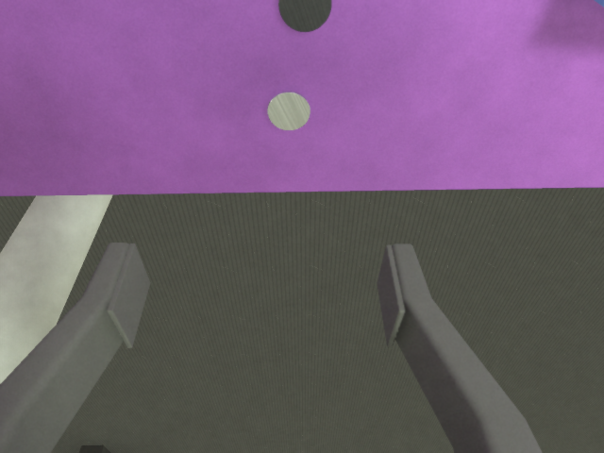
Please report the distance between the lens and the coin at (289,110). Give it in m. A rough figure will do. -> 0.20 m
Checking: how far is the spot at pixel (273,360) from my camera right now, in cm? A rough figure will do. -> 190 cm
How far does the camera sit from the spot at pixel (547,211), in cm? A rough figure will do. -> 129 cm
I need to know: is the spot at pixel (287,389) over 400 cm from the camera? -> no
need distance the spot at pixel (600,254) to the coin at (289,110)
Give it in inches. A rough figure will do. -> 63 in
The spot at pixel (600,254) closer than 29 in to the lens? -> no
